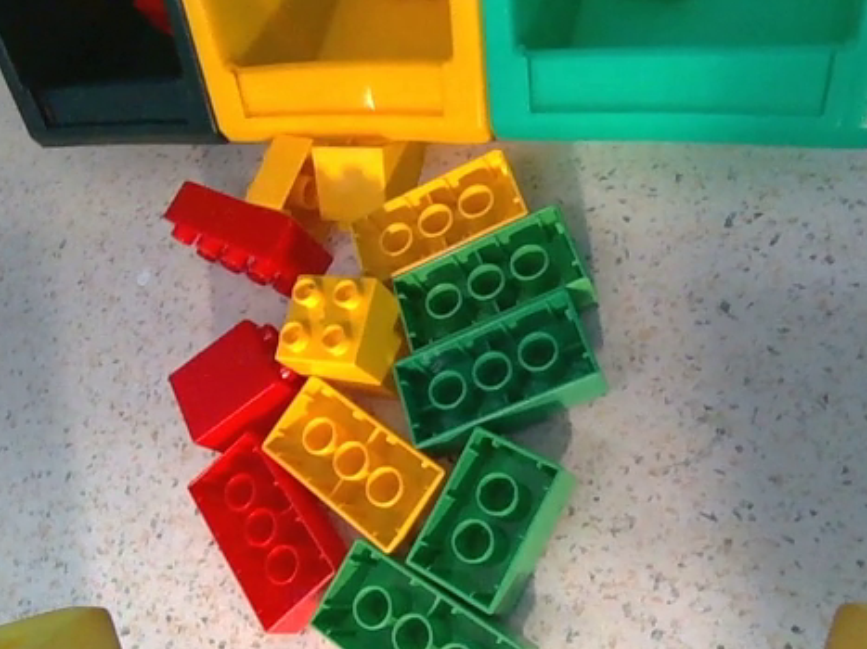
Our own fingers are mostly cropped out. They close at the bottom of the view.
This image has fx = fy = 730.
Check which is nearer my gripper tips — the small red lego seen at x=257, y=241 or the small green plastic brick seen at x=528, y=256. Return JSON.
Answer:
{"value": "small green plastic brick"}
